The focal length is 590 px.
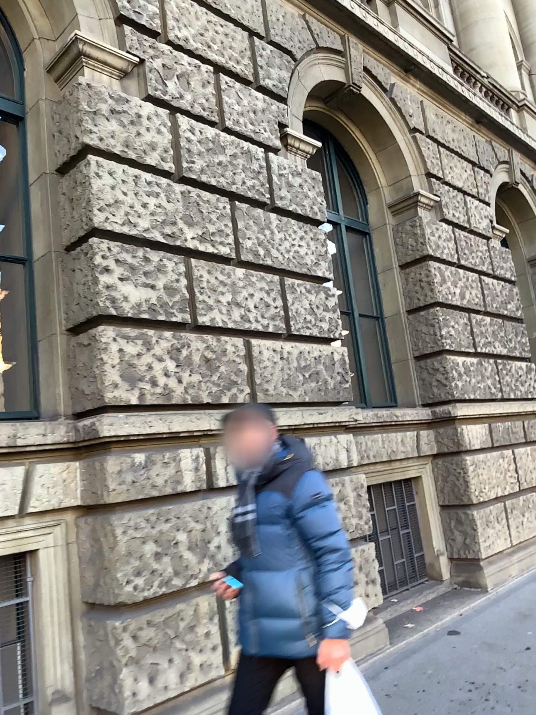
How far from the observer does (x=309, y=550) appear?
2246mm

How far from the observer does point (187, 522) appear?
130 inches

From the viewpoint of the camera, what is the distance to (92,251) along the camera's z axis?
11.1 ft

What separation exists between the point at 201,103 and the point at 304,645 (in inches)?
139

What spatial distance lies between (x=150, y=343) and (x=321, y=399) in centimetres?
156

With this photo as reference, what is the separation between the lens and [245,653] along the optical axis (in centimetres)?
226

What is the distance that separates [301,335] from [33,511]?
223 centimetres

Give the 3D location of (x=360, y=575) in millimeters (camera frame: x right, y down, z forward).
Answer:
(681, 1644, 4324)

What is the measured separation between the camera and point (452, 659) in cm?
406

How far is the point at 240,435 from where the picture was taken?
7.91 ft

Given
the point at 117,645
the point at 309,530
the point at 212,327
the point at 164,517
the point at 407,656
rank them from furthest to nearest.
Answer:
the point at 407,656 → the point at 212,327 → the point at 164,517 → the point at 117,645 → the point at 309,530

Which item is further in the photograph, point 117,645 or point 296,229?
point 296,229

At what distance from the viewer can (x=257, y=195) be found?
446 cm

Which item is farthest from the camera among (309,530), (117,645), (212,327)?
(212,327)

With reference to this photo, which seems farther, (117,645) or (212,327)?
(212,327)

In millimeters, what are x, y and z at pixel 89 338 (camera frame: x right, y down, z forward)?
(-1000, -67, 3342)

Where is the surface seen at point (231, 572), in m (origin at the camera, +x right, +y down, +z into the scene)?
(-0.14, 0.89, 2.37)

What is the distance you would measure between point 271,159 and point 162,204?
1318mm

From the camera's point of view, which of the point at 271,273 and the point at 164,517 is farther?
the point at 271,273

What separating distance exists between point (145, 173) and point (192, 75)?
103 cm

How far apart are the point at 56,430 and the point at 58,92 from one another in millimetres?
2151

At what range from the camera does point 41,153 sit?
372cm

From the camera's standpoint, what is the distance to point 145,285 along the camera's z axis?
3.51 m
